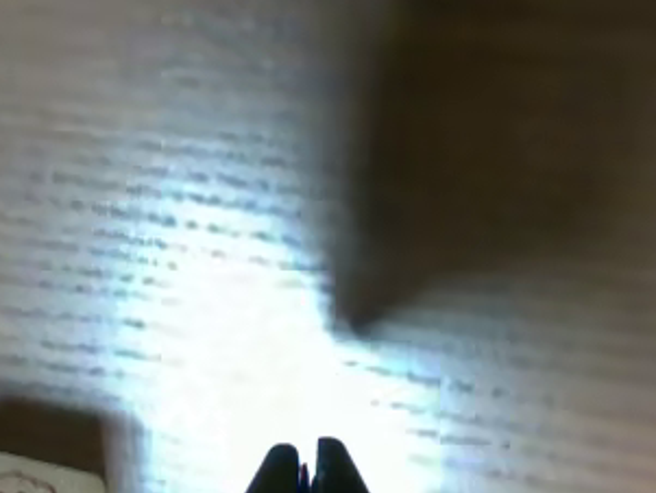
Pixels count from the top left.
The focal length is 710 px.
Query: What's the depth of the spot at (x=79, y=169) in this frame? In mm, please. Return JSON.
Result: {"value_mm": 109}
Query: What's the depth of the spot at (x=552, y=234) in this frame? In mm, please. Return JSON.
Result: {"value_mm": 103}
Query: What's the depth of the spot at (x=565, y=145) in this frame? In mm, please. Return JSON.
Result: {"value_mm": 99}
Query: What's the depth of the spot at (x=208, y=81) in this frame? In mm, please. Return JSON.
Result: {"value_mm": 102}
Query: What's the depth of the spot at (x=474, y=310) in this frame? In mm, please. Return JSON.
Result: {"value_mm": 109}
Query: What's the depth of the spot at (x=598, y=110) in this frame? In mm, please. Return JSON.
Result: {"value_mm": 97}
